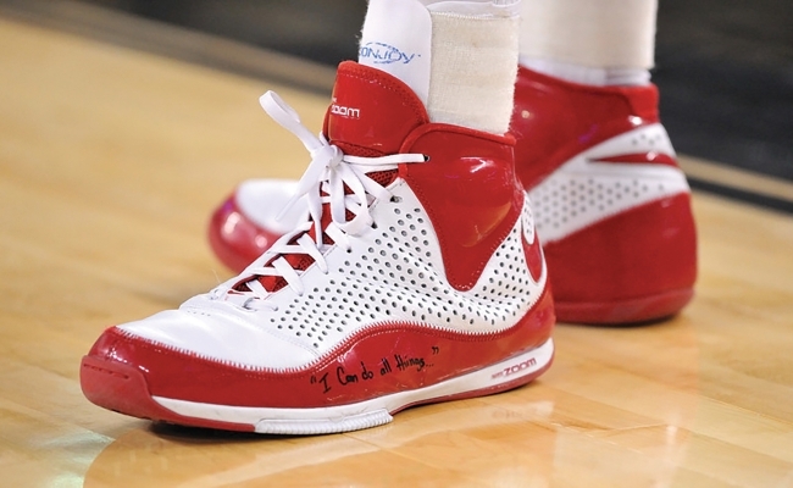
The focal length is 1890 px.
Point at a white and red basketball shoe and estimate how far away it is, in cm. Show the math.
Location: (571, 195)
Edges: (223, 203), (688, 203)
Span in the image = 688 - 223 = 465 px
Real span ≈ 32.2 cm
Distance = focal length * real span / span in the image = 1890 * 32.2 / 465 = 130.9 cm
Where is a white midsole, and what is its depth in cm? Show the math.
Location: (372, 405)
Edges: (156, 401), (548, 361)
Span in the image = sqrt((548 - 156)^2 + (401 - 361)^2) = 394 px
Real span ≈ 22.9 cm
Distance = focal length * real span / span in the image = 1890 * 22.9 / 394 = 109.9 cm
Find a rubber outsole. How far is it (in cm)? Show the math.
Location: (297, 420)
Edges: (92, 401), (549, 365)
Span in the image = sqrt((549 - 92)^2 + (401 - 365)^2) = 458 px
Real span ≈ 25.4 cm
Distance = focal length * real span / span in the image = 1890 * 25.4 / 458 = 104.8 cm
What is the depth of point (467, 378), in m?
1.136
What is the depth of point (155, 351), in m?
1.016
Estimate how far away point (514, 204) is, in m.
1.150
